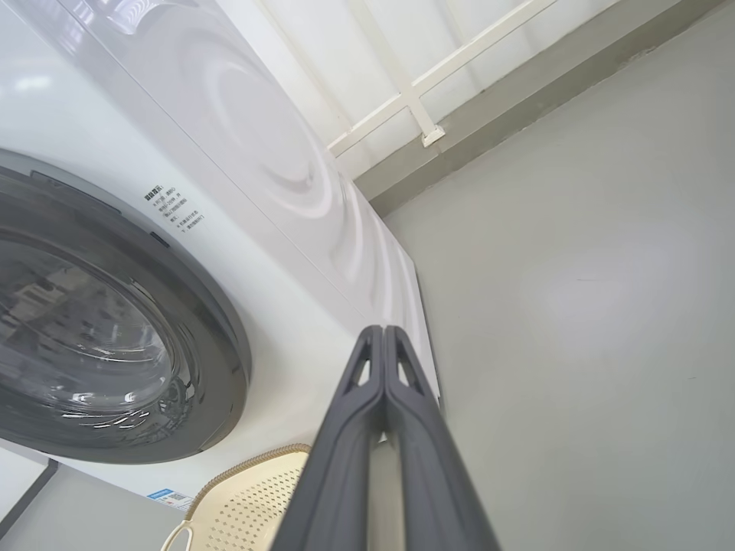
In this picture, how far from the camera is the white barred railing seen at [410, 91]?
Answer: ~102.1 centimeters
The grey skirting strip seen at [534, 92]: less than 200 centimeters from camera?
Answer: yep
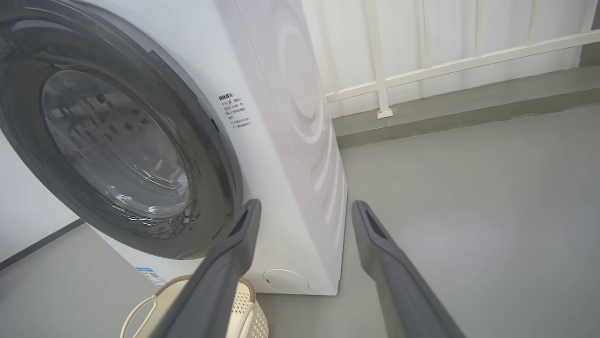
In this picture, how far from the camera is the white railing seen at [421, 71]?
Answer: ~94.6 centimeters
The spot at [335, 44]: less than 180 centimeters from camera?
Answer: yep
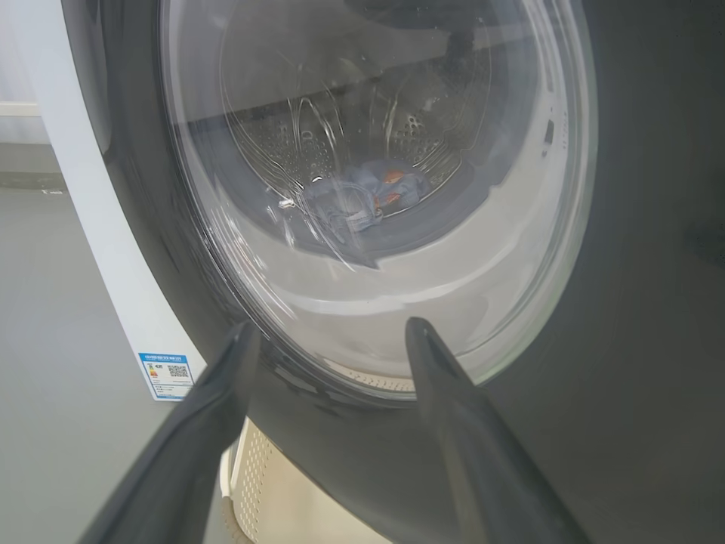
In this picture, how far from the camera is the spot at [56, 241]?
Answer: ~84.1 centimeters
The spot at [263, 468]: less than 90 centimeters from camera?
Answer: yep
